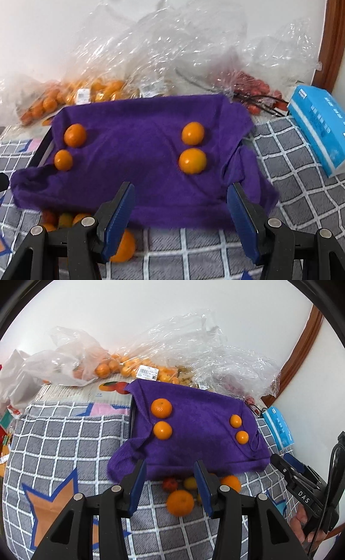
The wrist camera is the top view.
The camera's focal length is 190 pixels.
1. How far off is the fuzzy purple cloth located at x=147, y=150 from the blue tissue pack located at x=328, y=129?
Around 10.6 in.
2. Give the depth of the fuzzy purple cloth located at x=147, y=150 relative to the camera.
Approximately 10.8 in.
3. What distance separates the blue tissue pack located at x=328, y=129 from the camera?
Around 7.6 in.
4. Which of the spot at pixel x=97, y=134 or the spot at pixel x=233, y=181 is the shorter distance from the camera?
The closer one is the spot at pixel x=233, y=181.
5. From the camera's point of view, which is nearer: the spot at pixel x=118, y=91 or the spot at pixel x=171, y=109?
The spot at pixel x=171, y=109 is closest.
